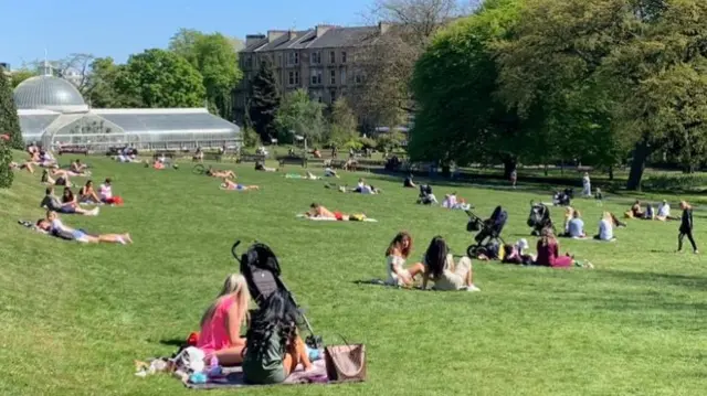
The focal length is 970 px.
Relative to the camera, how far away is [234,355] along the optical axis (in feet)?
35.7

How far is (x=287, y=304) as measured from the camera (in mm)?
10836

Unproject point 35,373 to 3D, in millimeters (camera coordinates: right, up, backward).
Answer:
(-3205, -1772, -9789)

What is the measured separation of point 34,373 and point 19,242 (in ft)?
32.9

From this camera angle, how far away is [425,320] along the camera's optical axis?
13898mm

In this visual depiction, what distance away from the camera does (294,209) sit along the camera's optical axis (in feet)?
109

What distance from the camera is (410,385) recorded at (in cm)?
1021

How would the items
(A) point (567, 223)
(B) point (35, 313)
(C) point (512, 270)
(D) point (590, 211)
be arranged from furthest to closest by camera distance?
(D) point (590, 211), (A) point (567, 223), (C) point (512, 270), (B) point (35, 313)

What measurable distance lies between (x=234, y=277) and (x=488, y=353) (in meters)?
3.24

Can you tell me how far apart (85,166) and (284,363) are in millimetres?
40685

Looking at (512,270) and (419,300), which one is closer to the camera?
(419,300)

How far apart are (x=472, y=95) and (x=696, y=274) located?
43006 millimetres

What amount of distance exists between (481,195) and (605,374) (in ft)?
115

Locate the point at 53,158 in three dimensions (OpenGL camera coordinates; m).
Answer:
(-15.45, 2.05, -49.97)

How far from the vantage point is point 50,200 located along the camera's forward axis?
2723cm

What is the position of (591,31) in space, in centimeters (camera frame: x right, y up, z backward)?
(1359, 952, -5538)

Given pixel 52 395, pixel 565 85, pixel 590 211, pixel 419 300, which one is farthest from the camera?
pixel 565 85

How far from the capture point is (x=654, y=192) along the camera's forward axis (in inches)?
2208

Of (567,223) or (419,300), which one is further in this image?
(567,223)

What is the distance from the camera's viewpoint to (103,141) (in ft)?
258

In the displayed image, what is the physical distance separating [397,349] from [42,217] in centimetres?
1542

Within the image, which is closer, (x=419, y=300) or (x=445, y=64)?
(x=419, y=300)

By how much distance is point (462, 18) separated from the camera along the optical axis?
3049 inches
